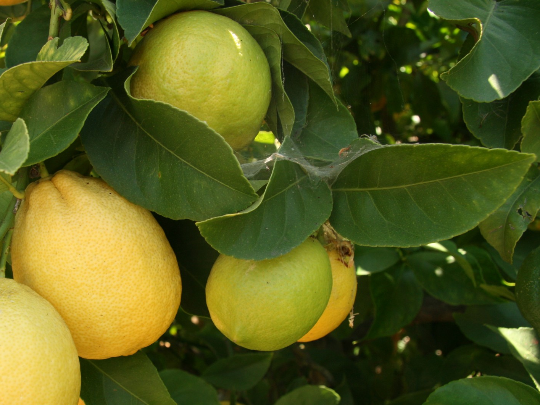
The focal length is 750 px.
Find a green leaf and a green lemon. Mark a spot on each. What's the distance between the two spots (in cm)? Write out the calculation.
Green leaf: at (163, 157), depth ≈ 39.0 cm
Green lemon: at (205, 72), depth ≈ 38.3 cm
Gap across the image ≈ 4.8 cm
Depth gap = 39.0 − 38.3 = 0.7 cm
Straight-line distance = √(gap across the image² + depth gap²) = √(4.8² + 0.7²) = 4.9 cm
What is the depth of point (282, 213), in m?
0.387
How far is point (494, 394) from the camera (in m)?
0.465
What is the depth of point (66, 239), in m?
0.377
